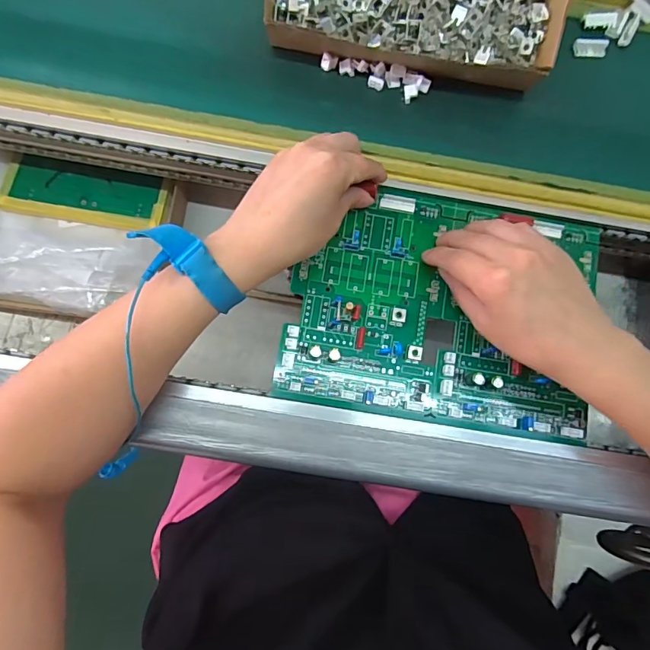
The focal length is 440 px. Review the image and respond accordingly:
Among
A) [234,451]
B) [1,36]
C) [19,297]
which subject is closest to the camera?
[234,451]

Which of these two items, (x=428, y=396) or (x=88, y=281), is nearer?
(x=428, y=396)

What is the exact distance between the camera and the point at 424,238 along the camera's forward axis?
35.8cm

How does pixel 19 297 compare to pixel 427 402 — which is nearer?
pixel 427 402

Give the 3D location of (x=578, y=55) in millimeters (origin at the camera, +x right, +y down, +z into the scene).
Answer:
(214, -227, 375)

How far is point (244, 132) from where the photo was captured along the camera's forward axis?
35.0cm

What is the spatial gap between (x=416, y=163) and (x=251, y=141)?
132 mm

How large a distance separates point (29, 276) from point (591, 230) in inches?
19.48

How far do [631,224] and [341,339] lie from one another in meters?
0.258

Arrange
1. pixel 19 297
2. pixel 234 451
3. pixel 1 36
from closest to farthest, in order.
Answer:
1. pixel 234 451
2. pixel 1 36
3. pixel 19 297

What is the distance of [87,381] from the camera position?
0.250 meters

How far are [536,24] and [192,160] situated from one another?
28.7 cm

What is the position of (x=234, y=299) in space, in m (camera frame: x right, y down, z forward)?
(-0.057, -0.016, 0.283)

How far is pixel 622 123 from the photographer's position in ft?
1.270

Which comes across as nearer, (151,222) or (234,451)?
(234,451)

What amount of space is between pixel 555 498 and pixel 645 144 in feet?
1.042

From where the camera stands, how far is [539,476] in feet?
1.060

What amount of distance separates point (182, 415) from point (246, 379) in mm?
128

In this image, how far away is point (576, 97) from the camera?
379mm

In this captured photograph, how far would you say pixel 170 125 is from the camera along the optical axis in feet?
1.135

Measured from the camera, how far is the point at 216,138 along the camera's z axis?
351mm

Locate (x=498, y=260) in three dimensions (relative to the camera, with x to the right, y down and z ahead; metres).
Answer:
(0.110, -0.041, 0.282)

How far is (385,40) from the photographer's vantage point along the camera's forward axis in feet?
1.112
